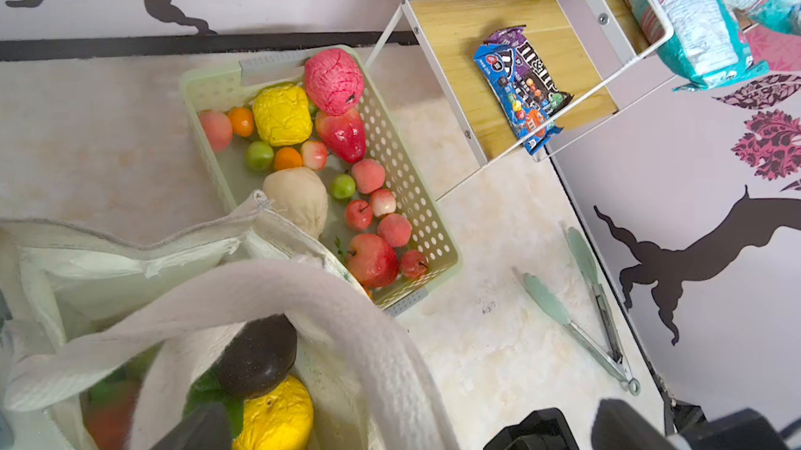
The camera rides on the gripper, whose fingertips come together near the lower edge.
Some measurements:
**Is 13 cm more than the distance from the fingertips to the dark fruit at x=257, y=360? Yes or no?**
No

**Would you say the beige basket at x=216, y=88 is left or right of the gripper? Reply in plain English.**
Relative to the gripper, the beige basket at x=216, y=88 is on the left.

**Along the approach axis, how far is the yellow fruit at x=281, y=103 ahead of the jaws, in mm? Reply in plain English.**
The yellow fruit at x=281, y=103 lies ahead of the gripper tips, along the gripper axis, by 396 mm.

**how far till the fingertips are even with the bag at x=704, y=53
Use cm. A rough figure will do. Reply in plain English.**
The bag at x=704, y=53 lies ahead of the gripper tips, along the gripper axis, by 23 cm.

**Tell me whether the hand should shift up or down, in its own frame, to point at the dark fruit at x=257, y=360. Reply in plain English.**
In the gripper frame, pointing straight at the dark fruit at x=257, y=360 requires the gripper to move down.

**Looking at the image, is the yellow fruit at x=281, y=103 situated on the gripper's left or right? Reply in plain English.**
The lateral correction needed for the yellow fruit at x=281, y=103 is to the left.

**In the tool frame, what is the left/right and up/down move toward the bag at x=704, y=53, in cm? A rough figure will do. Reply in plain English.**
To center the bag at x=704, y=53 on the tool axis, the gripper moves 21 cm to the right and 4 cm up.

